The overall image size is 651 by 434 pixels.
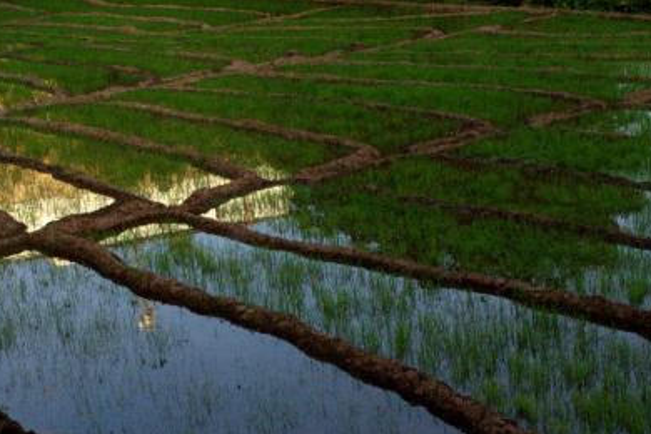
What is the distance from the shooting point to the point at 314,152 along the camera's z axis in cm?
1127

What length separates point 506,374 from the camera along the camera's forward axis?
6136mm

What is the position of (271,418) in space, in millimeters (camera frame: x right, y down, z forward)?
(-263, 976, 5909)

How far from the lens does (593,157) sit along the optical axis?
33.3ft

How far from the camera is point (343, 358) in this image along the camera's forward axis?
21.4ft

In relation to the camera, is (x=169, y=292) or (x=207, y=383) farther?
(x=169, y=292)

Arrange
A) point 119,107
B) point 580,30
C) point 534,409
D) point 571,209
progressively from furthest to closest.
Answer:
point 580,30
point 119,107
point 571,209
point 534,409

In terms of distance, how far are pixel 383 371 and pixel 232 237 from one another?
3.06 m

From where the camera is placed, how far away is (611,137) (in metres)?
10.9

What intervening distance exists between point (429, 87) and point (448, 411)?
326 inches

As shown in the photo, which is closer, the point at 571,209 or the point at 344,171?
the point at 571,209

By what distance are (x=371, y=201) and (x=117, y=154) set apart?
10.8 ft

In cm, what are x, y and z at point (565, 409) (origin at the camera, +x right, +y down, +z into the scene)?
(111, 90, 566)

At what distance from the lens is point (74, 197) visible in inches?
412

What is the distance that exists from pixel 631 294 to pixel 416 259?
1.55 m

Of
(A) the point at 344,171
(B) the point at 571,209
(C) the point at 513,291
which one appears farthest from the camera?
(A) the point at 344,171

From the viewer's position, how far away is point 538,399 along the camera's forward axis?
5798 millimetres

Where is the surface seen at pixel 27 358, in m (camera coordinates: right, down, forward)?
(-1.70, 0.80, 6.97)

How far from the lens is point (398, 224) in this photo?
883cm

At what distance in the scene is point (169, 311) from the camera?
764cm

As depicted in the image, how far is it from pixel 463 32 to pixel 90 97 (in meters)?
6.14

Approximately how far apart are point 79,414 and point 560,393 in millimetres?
2376
